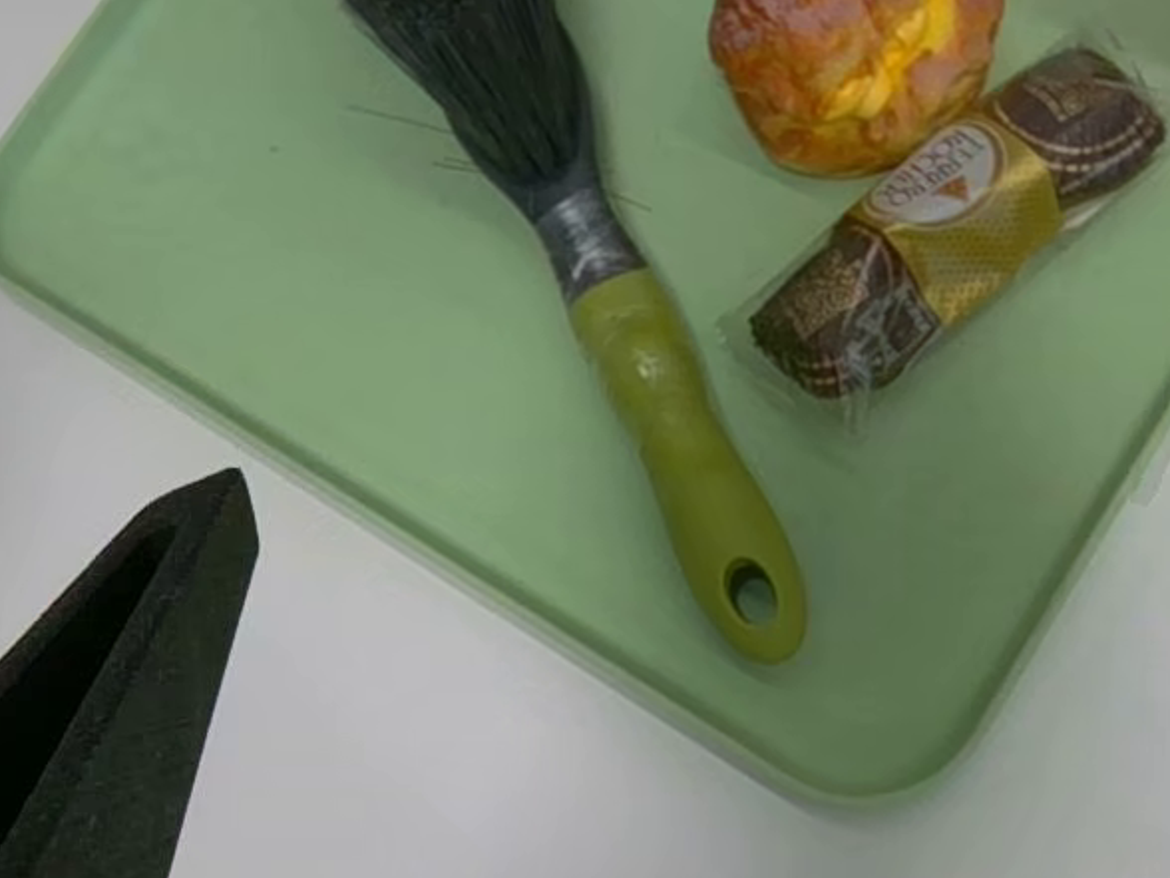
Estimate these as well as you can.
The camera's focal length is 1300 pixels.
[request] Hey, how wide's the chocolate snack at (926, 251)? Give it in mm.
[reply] 41
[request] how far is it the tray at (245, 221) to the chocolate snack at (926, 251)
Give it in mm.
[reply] 225
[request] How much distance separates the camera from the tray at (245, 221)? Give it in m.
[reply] 0.422
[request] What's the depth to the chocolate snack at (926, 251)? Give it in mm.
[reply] 326
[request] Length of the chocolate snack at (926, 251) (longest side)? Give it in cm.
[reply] 11.3
